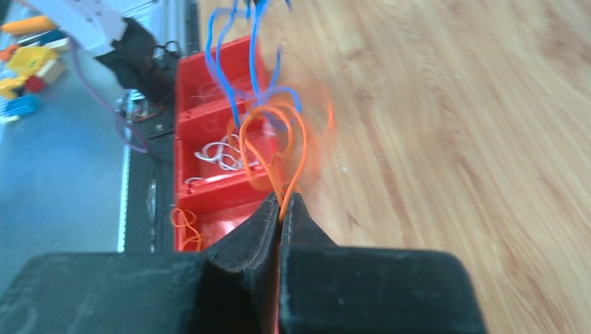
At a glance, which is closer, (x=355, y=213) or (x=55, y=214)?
(x=355, y=213)

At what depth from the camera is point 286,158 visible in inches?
18.12

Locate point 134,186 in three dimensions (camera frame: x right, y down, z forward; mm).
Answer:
(-274, 36, 514)

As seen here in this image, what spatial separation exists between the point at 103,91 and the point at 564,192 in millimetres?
809

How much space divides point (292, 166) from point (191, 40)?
0.39m

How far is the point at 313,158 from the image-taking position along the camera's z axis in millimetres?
452

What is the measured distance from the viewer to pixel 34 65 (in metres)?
0.70

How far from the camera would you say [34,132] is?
0.65 m

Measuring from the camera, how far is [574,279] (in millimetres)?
316

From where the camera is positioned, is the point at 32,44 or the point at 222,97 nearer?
the point at 222,97

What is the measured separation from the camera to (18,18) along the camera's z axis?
865 millimetres

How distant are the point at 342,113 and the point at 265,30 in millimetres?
256

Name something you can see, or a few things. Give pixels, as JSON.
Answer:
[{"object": "blue cable", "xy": [254, 62]}]

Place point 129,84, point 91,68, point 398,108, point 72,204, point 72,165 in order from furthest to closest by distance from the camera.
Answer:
point 91,68, point 72,165, point 72,204, point 129,84, point 398,108

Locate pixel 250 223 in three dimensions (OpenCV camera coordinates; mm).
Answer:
(-14, 20, 102)

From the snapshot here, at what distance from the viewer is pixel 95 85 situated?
656 millimetres

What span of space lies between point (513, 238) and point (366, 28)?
0.39 metres

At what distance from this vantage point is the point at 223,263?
0.07 m
